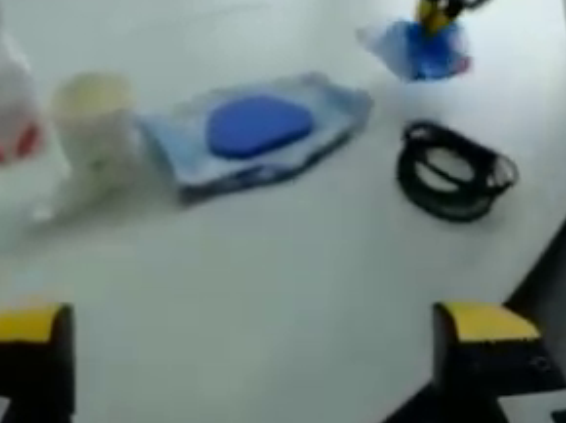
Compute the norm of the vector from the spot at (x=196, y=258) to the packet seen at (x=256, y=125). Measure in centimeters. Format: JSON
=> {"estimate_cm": 15.3}
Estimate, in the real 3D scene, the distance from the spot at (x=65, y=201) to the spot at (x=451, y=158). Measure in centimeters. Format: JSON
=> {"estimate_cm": 36.0}
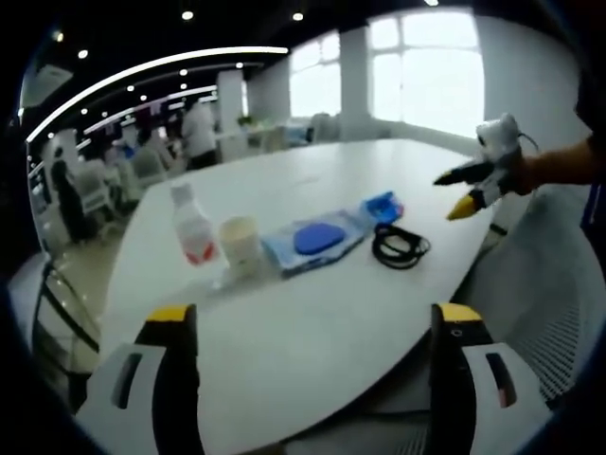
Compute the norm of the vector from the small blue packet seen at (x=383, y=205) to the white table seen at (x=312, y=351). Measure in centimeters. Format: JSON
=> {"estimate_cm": 38.6}
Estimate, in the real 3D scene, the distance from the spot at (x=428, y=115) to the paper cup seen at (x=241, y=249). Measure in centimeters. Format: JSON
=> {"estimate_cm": 272.0}
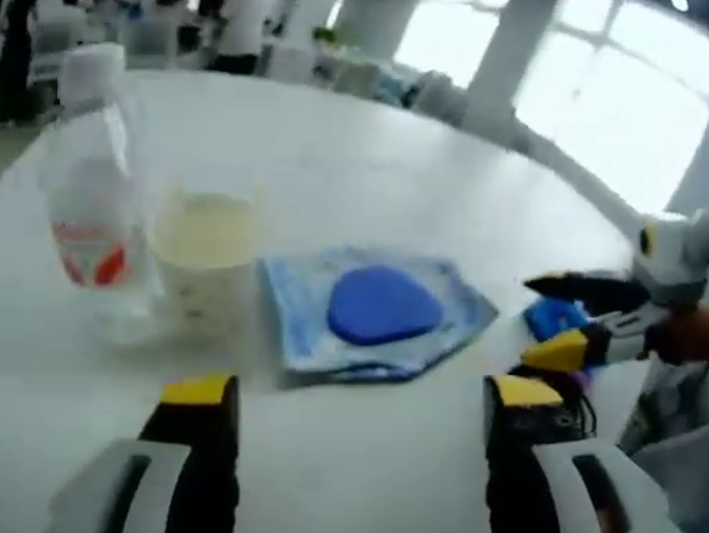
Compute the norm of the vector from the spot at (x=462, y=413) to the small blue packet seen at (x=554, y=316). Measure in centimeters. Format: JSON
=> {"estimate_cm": 20.4}
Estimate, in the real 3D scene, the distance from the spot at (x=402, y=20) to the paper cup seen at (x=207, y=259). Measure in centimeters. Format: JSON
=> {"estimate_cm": 513.7}
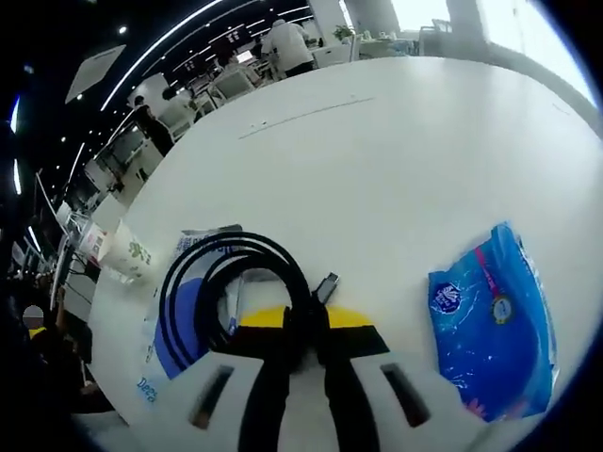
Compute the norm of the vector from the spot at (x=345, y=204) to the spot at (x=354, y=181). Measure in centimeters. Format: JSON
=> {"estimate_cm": 3.3}
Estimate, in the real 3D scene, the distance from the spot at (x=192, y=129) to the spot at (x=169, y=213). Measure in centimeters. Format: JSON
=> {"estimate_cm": 65.7}
